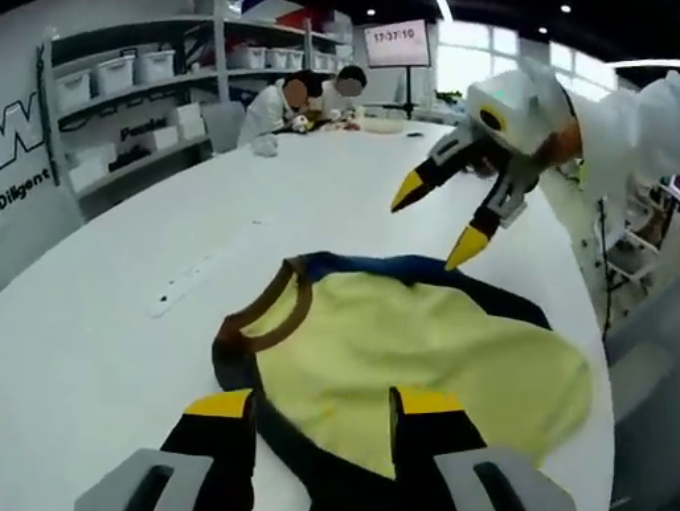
What's nearer the camera in this picture, the point at 499,62 or the white table near 95,331?
=> The white table near 95,331.
How far back from the lens is the wall screen near 398,43, in m?
=> 1.53 m.
Find the distance between the brown collar near 261,318 and the camera. Give it in m.
=> 0.29 m.
How far back from the lens is the point at 410,127, in m?
=> 1.44 m.
How much is the distance from the wall screen near 398,43 to the point at 151,129, in m?
=> 2.27 m.
Find the depth of the point at 236,135. Give it in m.
=> 1.88 m.
How far does the point at 388,336 lie from the point of view of this shot, in m?
=> 0.26 m.
